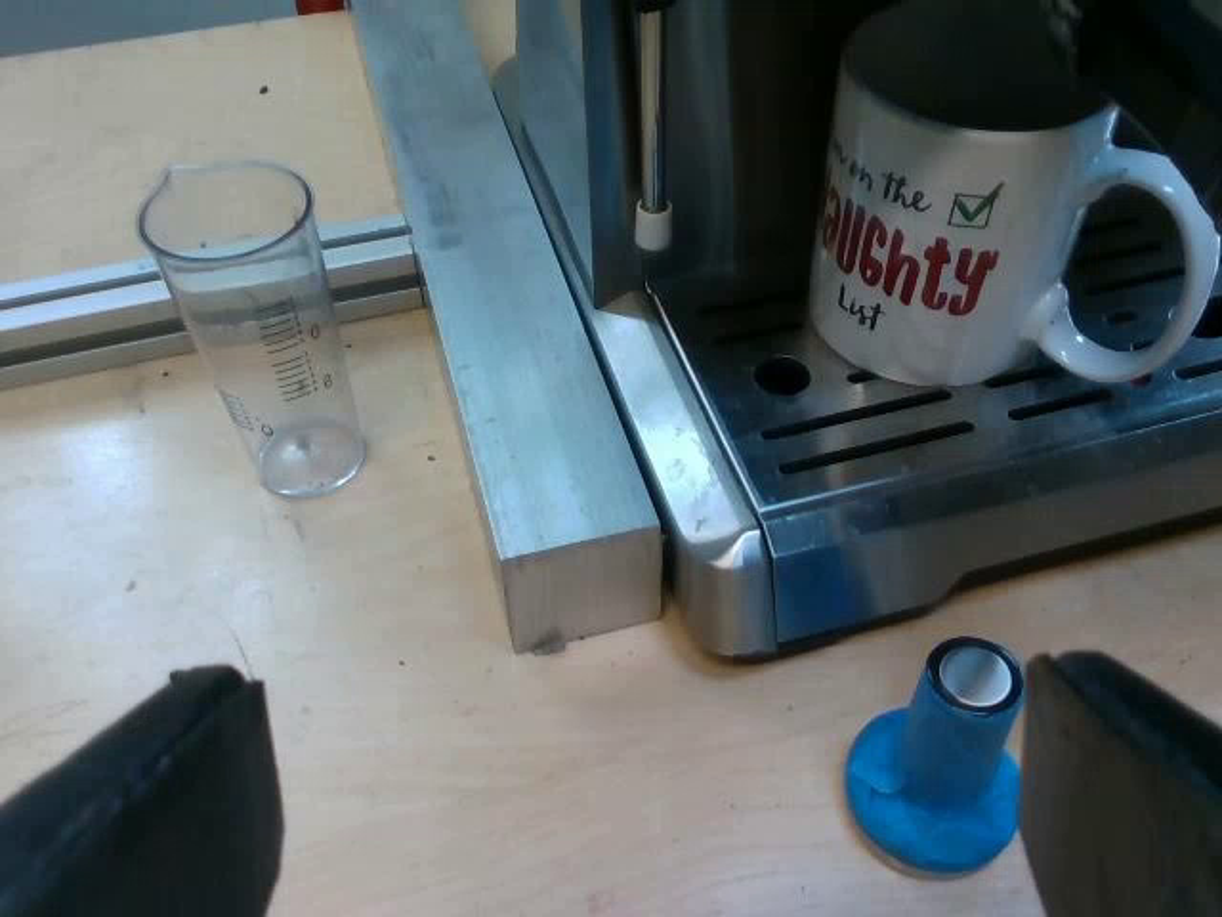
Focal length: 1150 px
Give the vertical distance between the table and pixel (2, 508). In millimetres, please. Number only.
0

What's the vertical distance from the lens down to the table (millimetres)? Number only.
324

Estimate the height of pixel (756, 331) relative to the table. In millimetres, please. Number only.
56

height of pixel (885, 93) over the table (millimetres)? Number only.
149

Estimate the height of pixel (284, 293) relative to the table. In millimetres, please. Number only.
92

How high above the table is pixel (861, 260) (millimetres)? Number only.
100

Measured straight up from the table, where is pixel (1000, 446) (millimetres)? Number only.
55

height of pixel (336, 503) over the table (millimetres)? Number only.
0

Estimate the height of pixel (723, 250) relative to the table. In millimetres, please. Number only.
66

